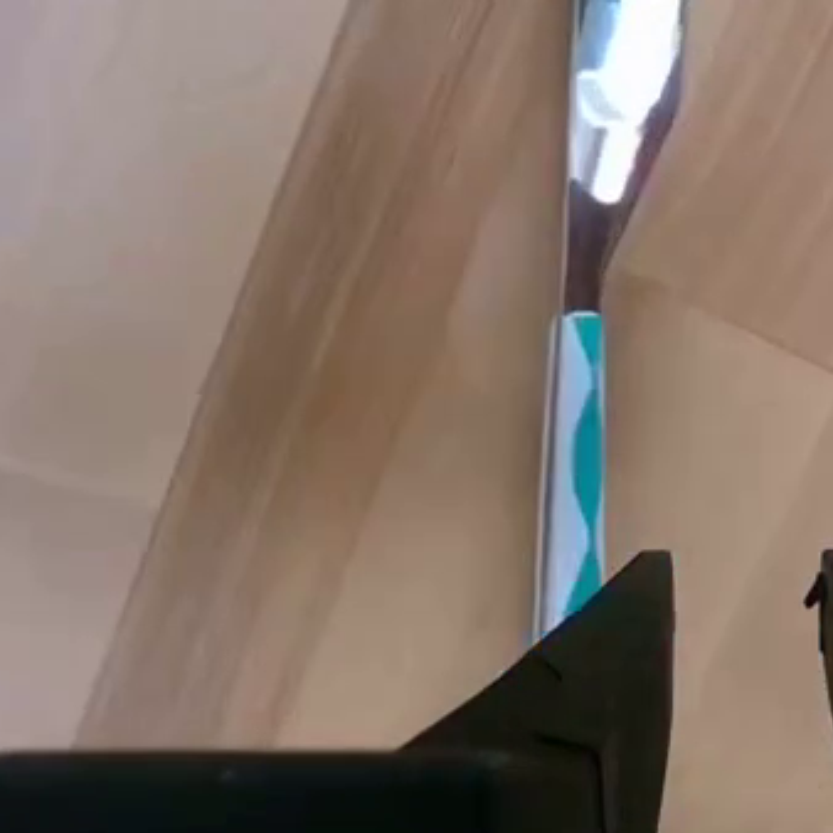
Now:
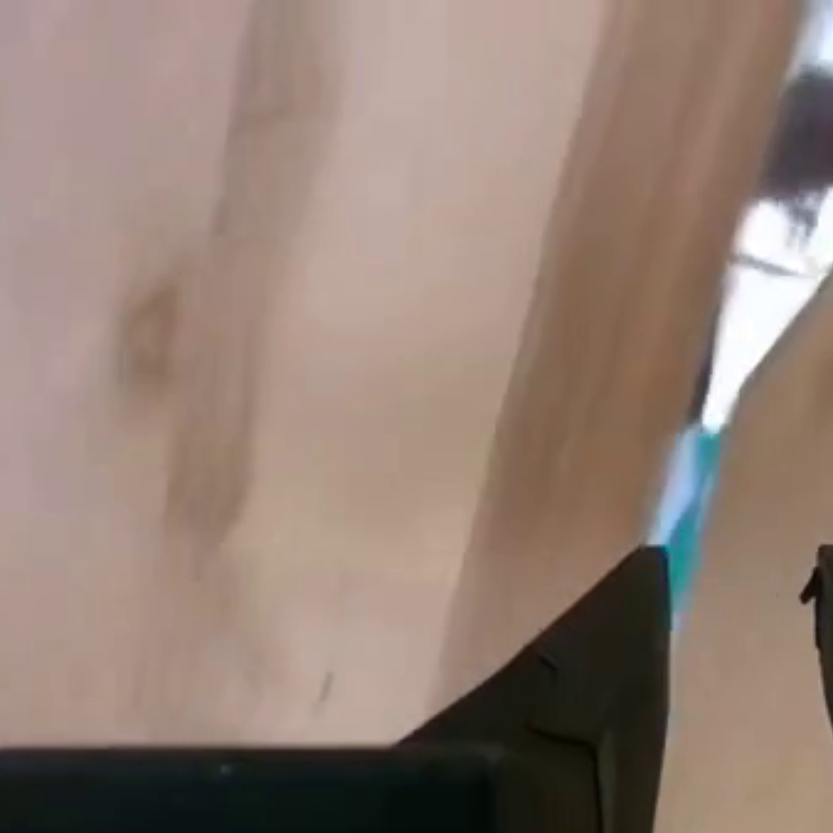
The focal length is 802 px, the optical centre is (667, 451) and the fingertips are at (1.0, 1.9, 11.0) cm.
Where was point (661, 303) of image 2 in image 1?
[447, 187]
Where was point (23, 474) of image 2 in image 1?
out of view
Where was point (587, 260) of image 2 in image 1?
[366, 116]
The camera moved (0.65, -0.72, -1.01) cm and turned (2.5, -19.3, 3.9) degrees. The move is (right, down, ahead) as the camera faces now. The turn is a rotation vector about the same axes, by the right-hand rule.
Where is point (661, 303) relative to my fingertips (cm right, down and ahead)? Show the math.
Same point in image 1: (447, 187)
Lens distortion: small
Corrected for the turn = (447, 187) rotated by (-2.5, 19.3, -3.9) degrees = (708, 240)
Shift in y = 240 - 303 = -63 px
Pixels from centre = 240 - 451 = -211 px
Depth = (focal length × move down - pixels from centre × move ahead) / shift = (802 × (-0.72) - (-211) × (-1.01)) / (-63) = (-577.44 - 213.11) / (-63) = -790.55 / (-63) = 12.5 cm
Right of the camera = (x - centre x) × depth / focal length = (661 - 667) × 12.5 / 802 = -0.1 cm
Down from the camera = (y - centre y) × depth / focal length = (303 - 451) × 12.5 / 802 = -2.3 cm
From the fingertips = (right, down, depth) - fingertips = (-0.1, -2.3, 12.5) - (1.0, 1.9, 11.0) = (-1.1, -4.2, 1.5) cm
Is that point where the fingertips would close? no
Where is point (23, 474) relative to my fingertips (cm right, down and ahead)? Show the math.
Same point in image 1: out of view, so can't triangulate
Estimated depth ≈ 11.5 cm
Right of the camera ≈ -9.4 cm
Down from the camera ≈ 0.3 cm
From the fingertips = (right, down, depth) - fingertips = (-9.4, 0.3, 11.5) - (1.0, 1.9, 11.0) = (-10.4, -1.6, 0.5) cm
Is that point where the fingertips would close? no
